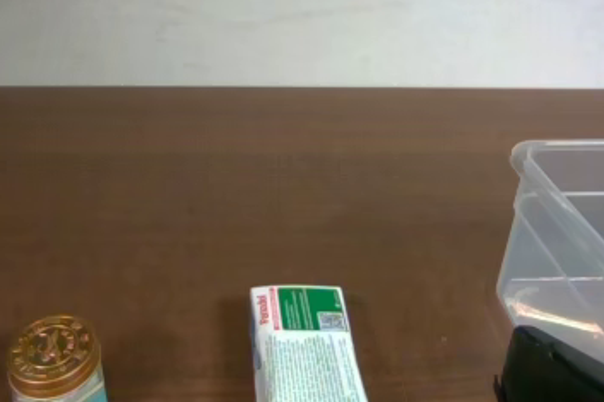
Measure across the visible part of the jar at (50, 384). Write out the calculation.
Actual size ~ 3.8 cm
Endpoints: (12, 390), (102, 378)
Size in the image = sqrt((102 - 12)**2 + (390 - 378)**2) = 91 px
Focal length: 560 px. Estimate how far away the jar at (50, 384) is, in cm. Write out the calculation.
Depth = focal length * actual size / size in the image = 560 * 3.8 / 91 = 23.4 cm
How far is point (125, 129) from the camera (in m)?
0.542
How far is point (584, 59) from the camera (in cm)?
61.5
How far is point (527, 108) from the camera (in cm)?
59.0
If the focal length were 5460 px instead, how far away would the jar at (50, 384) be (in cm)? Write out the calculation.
Depth = focal length * actual size / size in the image = 5460 * 3.8 / 91 = 228.0 cm
